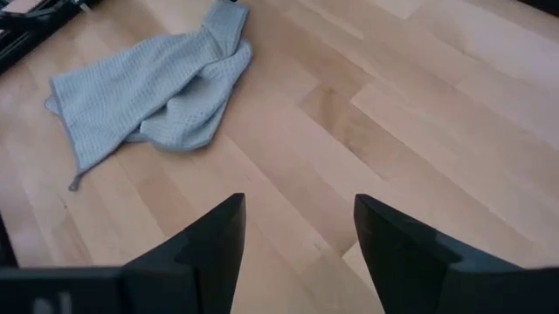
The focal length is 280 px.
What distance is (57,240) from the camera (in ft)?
1.299

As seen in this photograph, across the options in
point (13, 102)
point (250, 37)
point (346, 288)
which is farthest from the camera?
point (13, 102)

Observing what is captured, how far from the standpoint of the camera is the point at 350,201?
31.9 centimetres

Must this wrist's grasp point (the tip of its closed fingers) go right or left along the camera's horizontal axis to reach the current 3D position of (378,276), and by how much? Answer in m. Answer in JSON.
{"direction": "right", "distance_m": 0.022}

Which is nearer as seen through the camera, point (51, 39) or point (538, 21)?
point (538, 21)

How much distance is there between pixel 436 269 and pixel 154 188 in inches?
15.11

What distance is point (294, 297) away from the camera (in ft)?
0.980

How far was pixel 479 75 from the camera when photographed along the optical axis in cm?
33.1

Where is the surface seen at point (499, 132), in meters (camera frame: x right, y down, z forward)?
(0.239, -0.028, 0.305)

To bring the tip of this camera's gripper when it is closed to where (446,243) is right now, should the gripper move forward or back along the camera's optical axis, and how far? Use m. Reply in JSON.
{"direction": "back", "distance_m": 0.043}

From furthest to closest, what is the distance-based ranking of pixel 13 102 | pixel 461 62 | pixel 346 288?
pixel 13 102, pixel 461 62, pixel 346 288

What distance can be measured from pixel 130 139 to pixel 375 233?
0.417 m

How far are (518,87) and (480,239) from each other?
0.179m

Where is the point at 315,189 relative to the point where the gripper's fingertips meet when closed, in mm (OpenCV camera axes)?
(31, 19, 224)

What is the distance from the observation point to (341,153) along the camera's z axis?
0.340 m

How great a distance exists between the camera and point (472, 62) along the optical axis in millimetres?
339

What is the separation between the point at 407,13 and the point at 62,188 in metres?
0.563

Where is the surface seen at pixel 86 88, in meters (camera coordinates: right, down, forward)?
(-0.320, -0.115, 0.462)

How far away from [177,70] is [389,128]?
315 millimetres

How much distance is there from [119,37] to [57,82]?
131 millimetres

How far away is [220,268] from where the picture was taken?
70 mm

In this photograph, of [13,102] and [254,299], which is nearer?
[254,299]

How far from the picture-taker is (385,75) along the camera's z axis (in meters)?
0.361

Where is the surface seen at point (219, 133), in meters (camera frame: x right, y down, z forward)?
(-0.084, -0.035, 0.391)

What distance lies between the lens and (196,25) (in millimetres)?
475

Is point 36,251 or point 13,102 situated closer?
point 36,251

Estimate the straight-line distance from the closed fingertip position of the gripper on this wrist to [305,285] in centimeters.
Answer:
22.5
